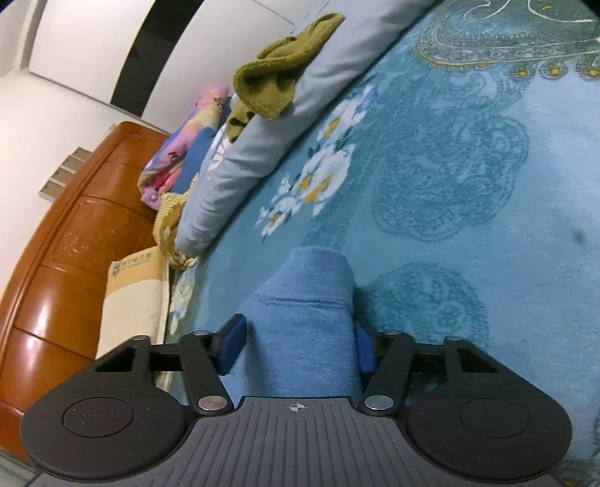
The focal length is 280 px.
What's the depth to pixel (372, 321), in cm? Around 15.5 cm.
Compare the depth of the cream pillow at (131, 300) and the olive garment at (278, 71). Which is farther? The cream pillow.
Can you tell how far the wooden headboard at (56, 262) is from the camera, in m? Around 0.748 m.
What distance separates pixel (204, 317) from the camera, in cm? Around 42.4 cm.
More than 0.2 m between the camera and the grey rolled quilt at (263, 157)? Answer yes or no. Yes.
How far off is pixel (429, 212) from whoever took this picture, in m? Around 0.147 m.
